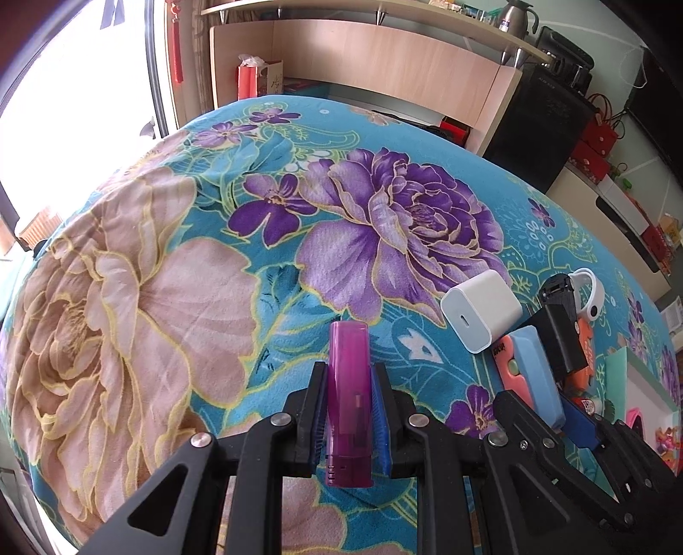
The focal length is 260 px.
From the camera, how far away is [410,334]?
150 millimetres

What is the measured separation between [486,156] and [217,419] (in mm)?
1317

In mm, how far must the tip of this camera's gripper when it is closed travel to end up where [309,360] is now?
20

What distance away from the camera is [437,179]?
0.243 meters

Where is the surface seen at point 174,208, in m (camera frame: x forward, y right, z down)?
(0.163, -0.133, -0.072)

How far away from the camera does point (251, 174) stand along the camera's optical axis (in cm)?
18.9

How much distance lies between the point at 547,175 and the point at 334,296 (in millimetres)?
1291

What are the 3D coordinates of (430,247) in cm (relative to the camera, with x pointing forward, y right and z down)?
(19.0, 6.4, -4.1)

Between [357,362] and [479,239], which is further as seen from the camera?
[479,239]

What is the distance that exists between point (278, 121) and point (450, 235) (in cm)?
24.8

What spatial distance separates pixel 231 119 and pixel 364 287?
294 mm

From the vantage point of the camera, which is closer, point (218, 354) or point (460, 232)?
point (218, 354)

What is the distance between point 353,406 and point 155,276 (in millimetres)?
149

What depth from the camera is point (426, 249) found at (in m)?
0.187

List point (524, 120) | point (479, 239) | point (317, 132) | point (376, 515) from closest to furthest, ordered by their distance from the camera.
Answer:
point (376, 515)
point (479, 239)
point (317, 132)
point (524, 120)

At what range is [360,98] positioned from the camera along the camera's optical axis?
1236 millimetres

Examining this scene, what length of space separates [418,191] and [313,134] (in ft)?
0.456

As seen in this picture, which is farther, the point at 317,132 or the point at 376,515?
the point at 317,132

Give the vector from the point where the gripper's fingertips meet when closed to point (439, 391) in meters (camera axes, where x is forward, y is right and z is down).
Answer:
(0.005, 0.052, 0.016)

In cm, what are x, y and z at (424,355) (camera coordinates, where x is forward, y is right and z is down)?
(14.5, 4.5, 3.1)

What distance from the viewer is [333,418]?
0.350 ft

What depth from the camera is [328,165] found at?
22.1 centimetres

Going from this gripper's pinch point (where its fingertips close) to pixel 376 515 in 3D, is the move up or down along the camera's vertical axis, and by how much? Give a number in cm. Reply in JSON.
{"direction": "down", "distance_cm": 7.0}

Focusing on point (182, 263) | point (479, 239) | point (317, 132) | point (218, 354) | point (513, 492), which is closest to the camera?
point (513, 492)

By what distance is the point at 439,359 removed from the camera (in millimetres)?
145

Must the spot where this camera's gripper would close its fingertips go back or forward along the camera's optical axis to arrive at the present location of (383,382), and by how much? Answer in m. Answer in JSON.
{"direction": "back", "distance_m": 0.027}

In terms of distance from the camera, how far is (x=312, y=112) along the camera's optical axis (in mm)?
288
